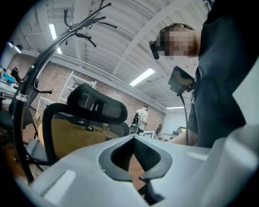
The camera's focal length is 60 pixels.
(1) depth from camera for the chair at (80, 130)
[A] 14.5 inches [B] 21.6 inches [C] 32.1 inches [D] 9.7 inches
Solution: D
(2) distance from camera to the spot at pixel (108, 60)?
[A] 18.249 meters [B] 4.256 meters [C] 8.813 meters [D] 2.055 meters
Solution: D
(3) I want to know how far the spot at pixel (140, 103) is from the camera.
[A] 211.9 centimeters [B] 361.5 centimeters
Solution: B
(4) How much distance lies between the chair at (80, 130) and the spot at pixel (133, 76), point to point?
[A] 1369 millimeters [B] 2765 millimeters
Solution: B
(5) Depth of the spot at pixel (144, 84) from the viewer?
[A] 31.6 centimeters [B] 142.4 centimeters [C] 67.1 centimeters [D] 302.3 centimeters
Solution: D
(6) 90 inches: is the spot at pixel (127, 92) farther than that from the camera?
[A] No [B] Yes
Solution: B
